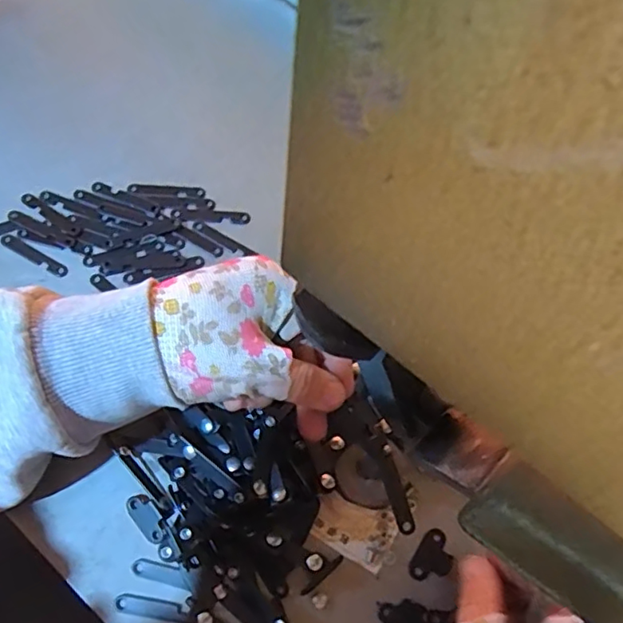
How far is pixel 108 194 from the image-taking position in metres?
0.391

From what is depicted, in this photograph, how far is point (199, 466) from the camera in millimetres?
303

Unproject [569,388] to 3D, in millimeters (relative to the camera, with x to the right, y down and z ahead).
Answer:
(34, 11, 79)

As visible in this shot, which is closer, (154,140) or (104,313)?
(104,313)

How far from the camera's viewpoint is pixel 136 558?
293 millimetres

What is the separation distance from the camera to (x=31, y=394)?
0.235 metres

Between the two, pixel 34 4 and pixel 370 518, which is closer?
pixel 370 518

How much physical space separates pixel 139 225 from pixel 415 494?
23.9 centimetres

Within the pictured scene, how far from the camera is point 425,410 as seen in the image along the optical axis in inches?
8.01

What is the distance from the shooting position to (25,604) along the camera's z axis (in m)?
0.506

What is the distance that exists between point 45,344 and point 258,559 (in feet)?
0.510

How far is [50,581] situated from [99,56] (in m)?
0.464

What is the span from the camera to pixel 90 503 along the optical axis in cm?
30.4

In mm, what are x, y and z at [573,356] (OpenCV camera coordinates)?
(32, 6, 74)

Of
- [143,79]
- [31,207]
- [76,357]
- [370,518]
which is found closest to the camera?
[76,357]

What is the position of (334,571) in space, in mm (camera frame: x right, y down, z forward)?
(13, 139, 301)

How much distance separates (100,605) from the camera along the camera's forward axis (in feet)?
0.925

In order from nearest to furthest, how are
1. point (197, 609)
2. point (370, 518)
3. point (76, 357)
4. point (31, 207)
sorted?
1. point (76, 357)
2. point (197, 609)
3. point (370, 518)
4. point (31, 207)

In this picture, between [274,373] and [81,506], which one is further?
[81,506]

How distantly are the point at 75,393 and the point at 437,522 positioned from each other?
0.669ft

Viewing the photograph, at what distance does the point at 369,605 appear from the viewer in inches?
11.65

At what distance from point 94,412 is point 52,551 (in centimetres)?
9.6

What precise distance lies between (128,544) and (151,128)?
0.921ft
